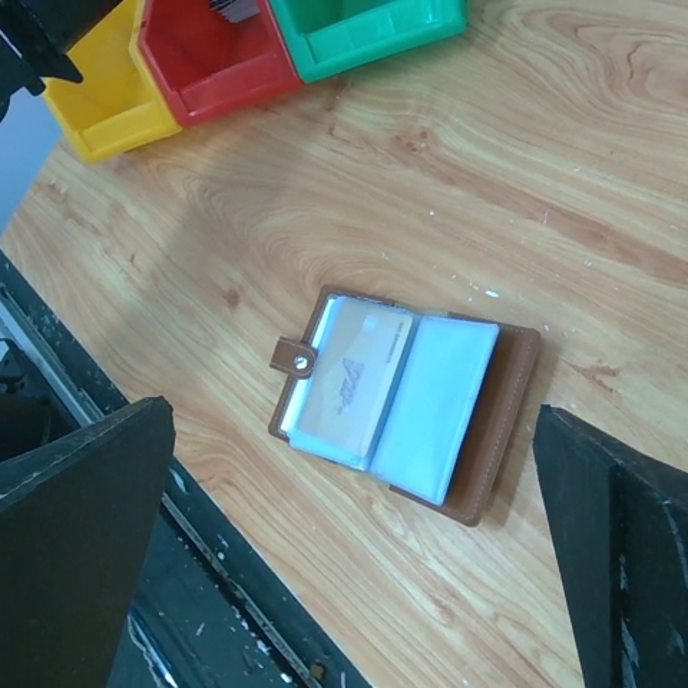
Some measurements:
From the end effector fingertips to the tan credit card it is 221 mm.
